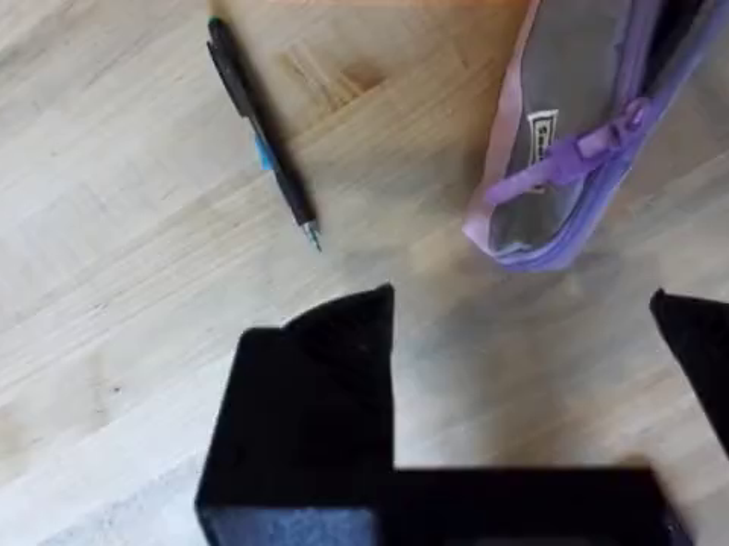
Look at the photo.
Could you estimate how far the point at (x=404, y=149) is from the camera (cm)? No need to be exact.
33 centimeters
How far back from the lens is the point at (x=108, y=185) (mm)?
355 millimeters
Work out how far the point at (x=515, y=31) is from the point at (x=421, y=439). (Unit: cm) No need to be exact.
25 centimeters
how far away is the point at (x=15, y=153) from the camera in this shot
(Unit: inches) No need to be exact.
14 inches
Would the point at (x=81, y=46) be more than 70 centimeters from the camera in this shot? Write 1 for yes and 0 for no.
0
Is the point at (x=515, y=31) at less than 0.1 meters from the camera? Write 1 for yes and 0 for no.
0
